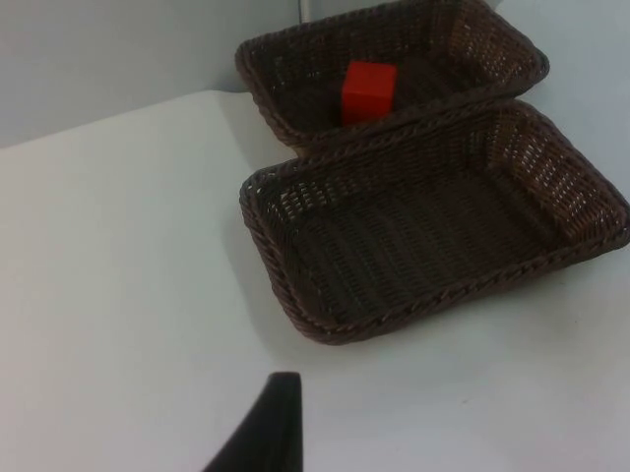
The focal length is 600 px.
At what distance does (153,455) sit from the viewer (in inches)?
17.38

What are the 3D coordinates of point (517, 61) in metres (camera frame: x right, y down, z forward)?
(0.208, -0.195, 0.639)

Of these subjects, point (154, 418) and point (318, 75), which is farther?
point (318, 75)

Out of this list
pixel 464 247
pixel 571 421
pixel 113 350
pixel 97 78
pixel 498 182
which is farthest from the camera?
pixel 97 78

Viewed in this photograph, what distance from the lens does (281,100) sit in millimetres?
677

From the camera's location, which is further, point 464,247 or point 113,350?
point 464,247

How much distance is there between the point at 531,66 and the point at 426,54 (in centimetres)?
14.3

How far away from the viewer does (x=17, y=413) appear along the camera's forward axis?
467 mm

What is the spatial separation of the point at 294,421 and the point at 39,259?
0.535 m

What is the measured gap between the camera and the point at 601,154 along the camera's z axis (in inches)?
24.55

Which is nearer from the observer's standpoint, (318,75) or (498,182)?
(498,182)

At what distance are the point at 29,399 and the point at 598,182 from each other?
49.2 cm

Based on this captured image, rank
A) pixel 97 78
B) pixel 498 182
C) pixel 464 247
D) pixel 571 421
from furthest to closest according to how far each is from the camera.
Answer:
pixel 97 78 → pixel 498 182 → pixel 464 247 → pixel 571 421

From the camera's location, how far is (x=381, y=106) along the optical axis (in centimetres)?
60.0

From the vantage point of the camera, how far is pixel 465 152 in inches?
23.24

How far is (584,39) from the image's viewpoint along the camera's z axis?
0.756m

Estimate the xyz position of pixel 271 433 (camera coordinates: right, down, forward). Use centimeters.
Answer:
(-0.7, 2.7, 8.9)

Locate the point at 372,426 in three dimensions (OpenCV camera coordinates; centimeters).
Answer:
(4.0, 13.3, 44.9)

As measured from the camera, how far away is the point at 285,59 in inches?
26.48

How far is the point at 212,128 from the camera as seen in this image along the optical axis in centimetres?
67.6

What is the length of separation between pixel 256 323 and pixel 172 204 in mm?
170

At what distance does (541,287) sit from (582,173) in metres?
0.104

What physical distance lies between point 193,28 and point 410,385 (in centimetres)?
44.7
